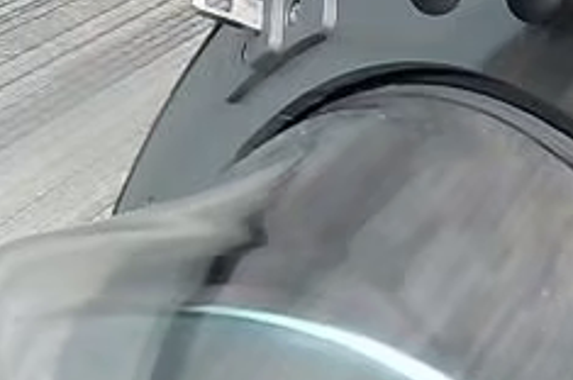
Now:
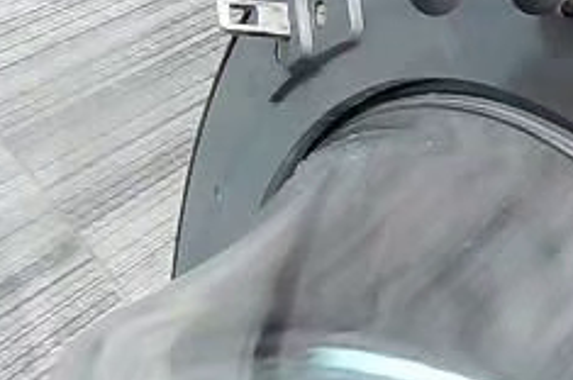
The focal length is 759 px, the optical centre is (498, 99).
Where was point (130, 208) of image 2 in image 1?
out of view
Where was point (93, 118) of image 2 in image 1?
out of view
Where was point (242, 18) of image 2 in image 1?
moved
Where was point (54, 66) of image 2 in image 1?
out of view
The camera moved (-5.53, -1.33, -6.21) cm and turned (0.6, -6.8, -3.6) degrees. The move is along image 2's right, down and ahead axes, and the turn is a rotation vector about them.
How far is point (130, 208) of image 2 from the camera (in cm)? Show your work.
Match in image 1: out of view, so can't triangulate
Estimated depth ≈ 56.0 cm
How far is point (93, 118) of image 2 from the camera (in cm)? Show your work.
Match in image 1: out of view, so can't triangulate
Estimated depth ≈ 56.3 cm
